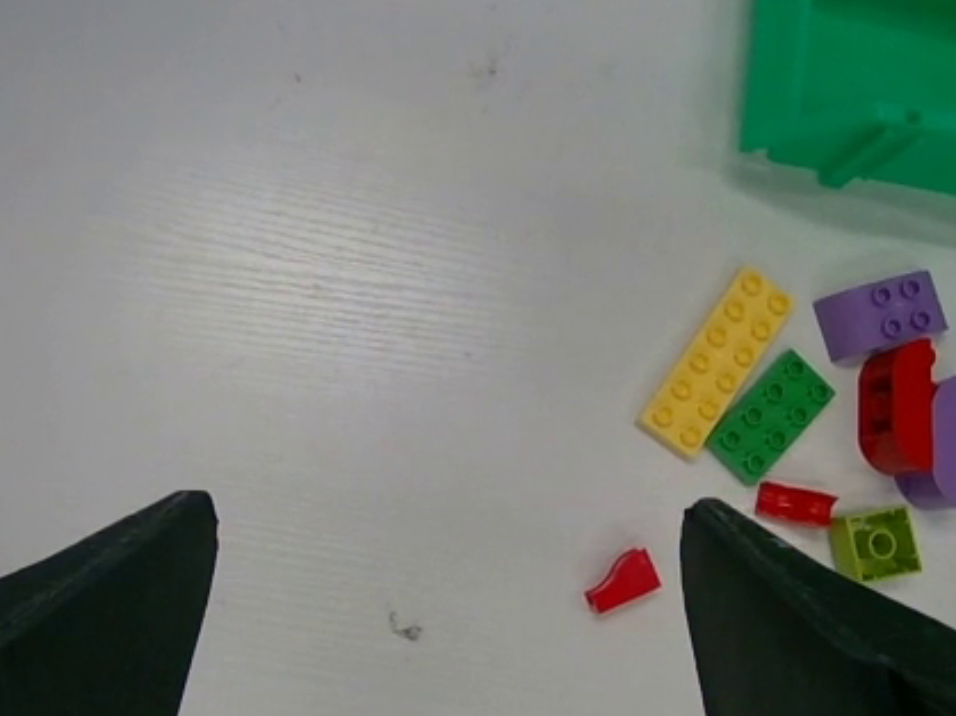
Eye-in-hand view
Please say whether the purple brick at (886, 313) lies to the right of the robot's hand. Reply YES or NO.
YES
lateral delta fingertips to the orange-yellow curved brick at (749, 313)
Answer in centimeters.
right by 13.7 centimeters
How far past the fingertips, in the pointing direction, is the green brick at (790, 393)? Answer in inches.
7.8 inches
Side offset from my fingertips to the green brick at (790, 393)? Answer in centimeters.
right by 15.6 centimeters
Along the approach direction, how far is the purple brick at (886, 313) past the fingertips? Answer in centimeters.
22.6 centimeters
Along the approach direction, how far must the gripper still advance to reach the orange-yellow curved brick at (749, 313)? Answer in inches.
9.0 inches
